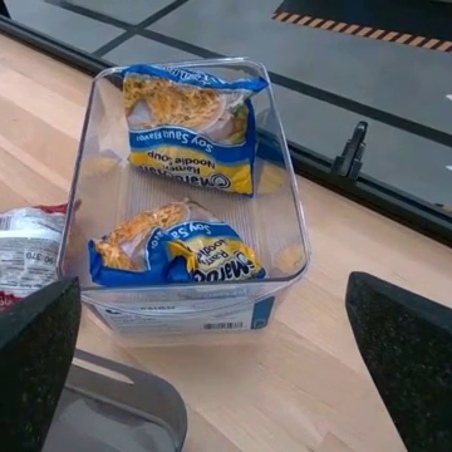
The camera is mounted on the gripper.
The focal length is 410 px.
- For my lab report, what is the width of the blue-and-yellow noodle packet near column 187, row 107? No need to be exact.
- 12 cm
- The blue-and-yellow noodle packet near column 187, row 107 — depth? No need to be exact.
- 36 cm
